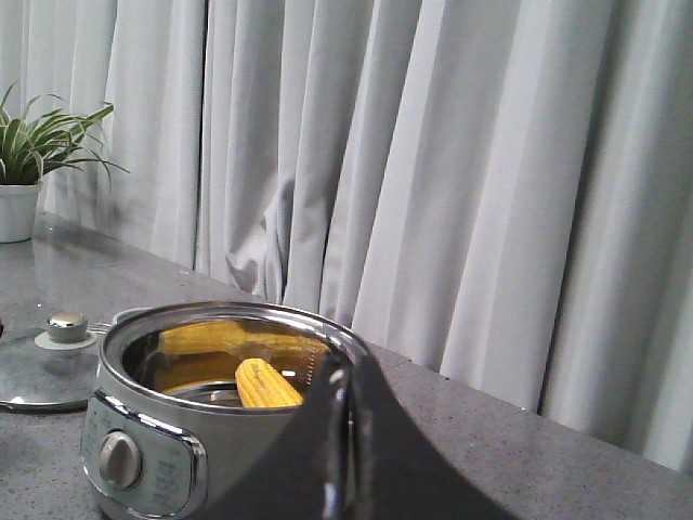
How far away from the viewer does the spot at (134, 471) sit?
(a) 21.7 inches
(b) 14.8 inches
(b)
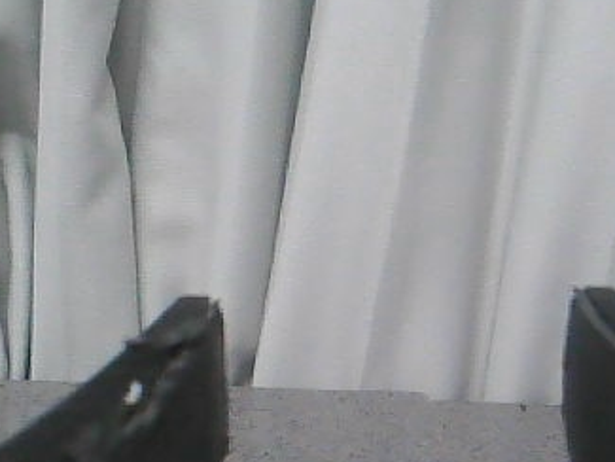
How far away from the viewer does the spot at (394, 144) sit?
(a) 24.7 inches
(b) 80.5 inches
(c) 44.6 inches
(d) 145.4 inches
(a)
